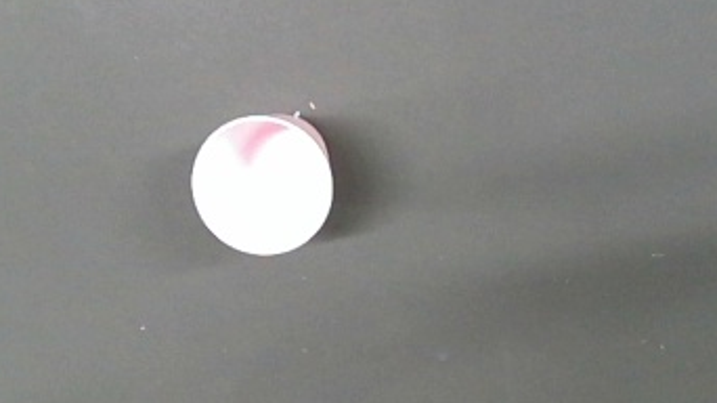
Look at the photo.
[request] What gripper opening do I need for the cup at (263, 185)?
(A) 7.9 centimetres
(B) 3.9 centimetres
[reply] (A) 7.9 centimetres
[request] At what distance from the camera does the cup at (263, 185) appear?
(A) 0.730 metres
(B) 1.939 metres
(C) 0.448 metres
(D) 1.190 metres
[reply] (C) 0.448 metres
